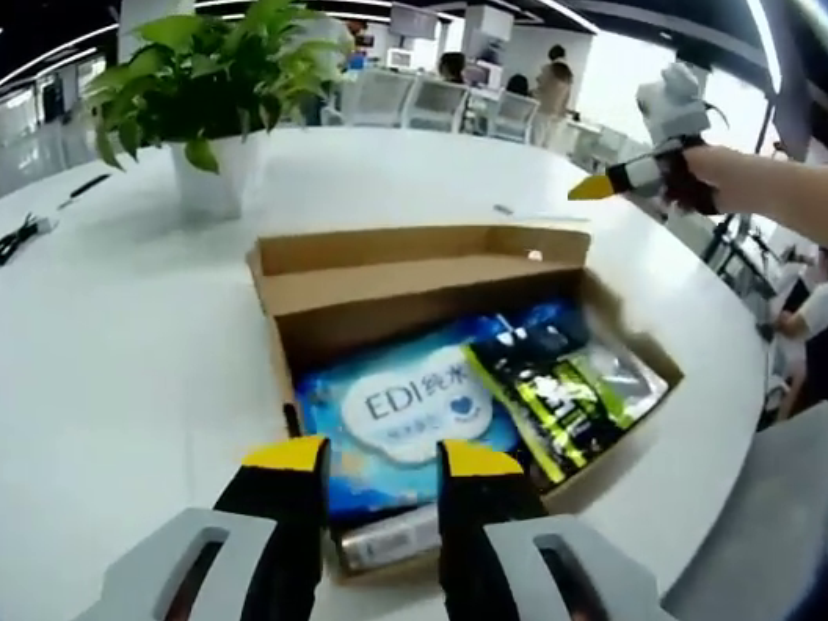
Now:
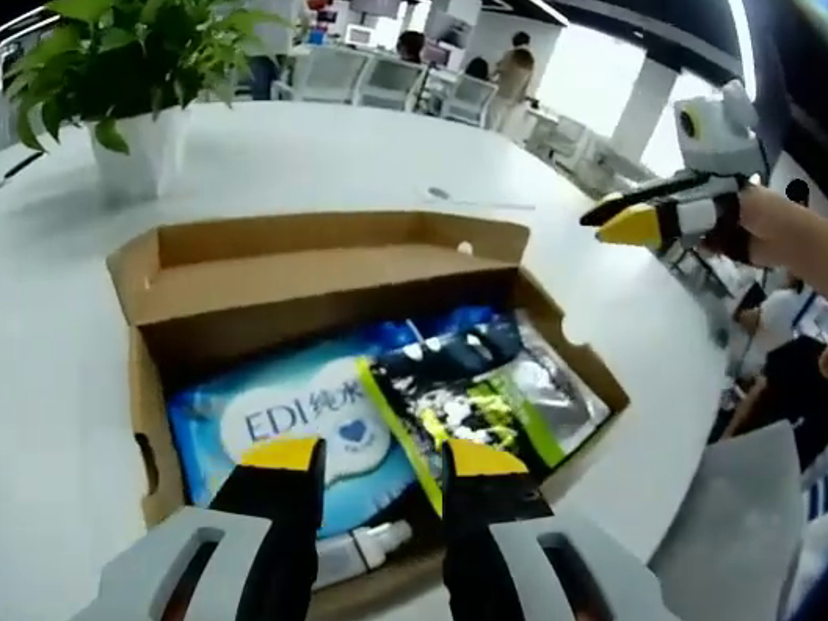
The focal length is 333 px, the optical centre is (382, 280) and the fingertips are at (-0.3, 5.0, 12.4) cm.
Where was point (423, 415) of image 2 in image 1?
[520, 389]
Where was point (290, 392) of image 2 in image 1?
[405, 376]
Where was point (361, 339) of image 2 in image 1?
[461, 330]
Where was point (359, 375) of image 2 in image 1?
[465, 358]
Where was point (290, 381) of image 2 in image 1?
[404, 366]
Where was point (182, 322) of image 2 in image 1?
[317, 312]
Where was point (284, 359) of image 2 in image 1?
[397, 348]
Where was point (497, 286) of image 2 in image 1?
[566, 284]
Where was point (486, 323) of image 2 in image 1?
[560, 316]
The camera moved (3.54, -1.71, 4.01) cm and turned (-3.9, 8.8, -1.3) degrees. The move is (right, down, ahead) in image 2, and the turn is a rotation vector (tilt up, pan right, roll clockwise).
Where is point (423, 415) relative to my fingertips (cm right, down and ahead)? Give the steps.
Match in image 1: (520, 389)
Lens distortion: too large to triangulate
Depth ≈ 17.7 cm
Right of the camera ≈ 2.3 cm
Down from the camera ≈ 7.7 cm
Offset = (right, down, depth) - fingertips = (2.3, 7.7, 17.7) - (-0.3, 5.0, 12.4) = (2.6, 2.7, 5.3) cm
Between the fingers? no
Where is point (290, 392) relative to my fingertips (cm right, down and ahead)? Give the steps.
Match in image 1: (405, 376)
Lens distortion: too large to triangulate
Depth ≈ 18.9 cm
Right of the camera ≈ -5.6 cm
Down from the camera ≈ 6.9 cm
Offset = (right, down, depth) - fingertips = (-5.6, 6.9, 18.9) - (-0.3, 5.0, 12.4) = (-5.3, 1.9, 6.5) cm
Between the fingers? no
